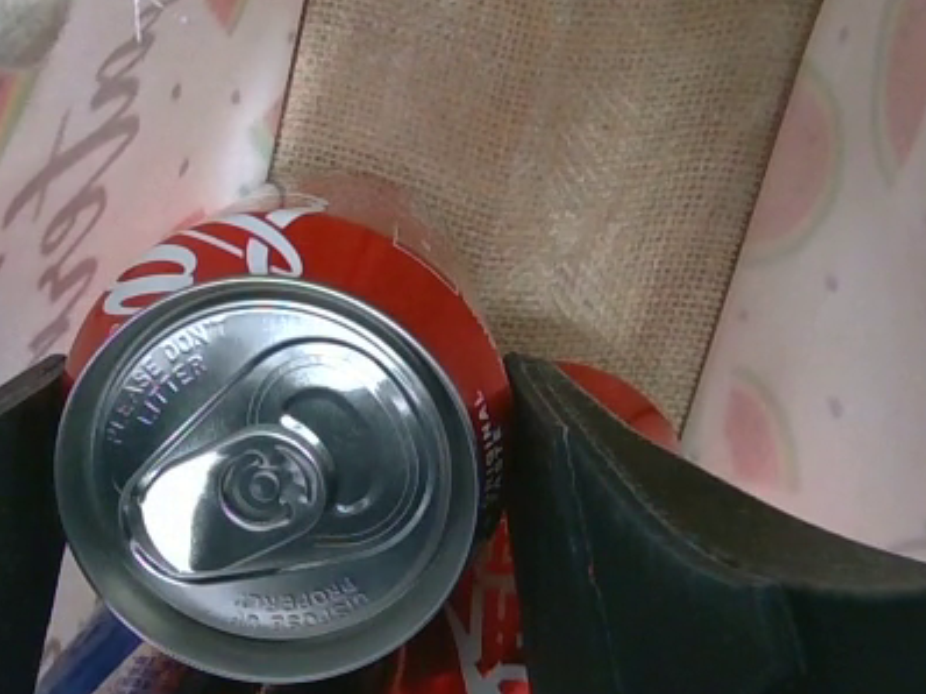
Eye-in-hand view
[request] how far in front of the tool tip is the canvas bag at column 568, row 22, along the approach
In mm, please.
[reply] roughly 95 mm
[request] The red cola can at column 278, row 457 within 60 mm of the fingers' ends?
[reply] yes
[request] sideways offset the canvas bag at column 568, row 22 vs gripper
In mm, please.
[reply] 61 mm right
